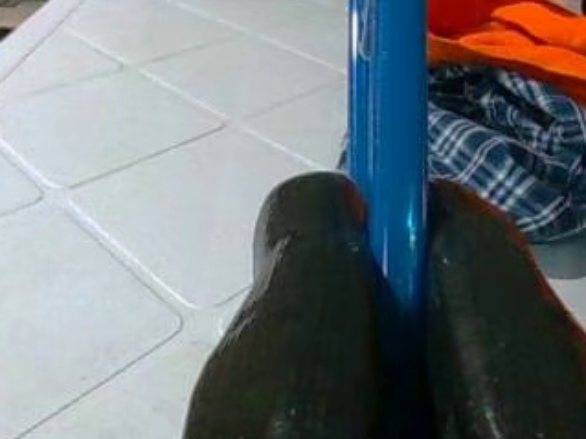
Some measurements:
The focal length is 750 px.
distance camera the spot at [528, 22] Answer: Approx. 348 mm.
Camera distance of the spot at [564, 195]? Answer: Approx. 292 mm.
How far from the camera would you say the spot at [226, 111] is? Answer: Approx. 432 mm.
please estimate depth for the spot at [122, 50] Answer: Approx. 521 mm.
Tell which is farther away: the spot at [32, 131] or the spot at [123, 386]. Answer: The spot at [32, 131].
How far off is the spot at [147, 144] from whoever took this picture? Answer: Approx. 388 mm.
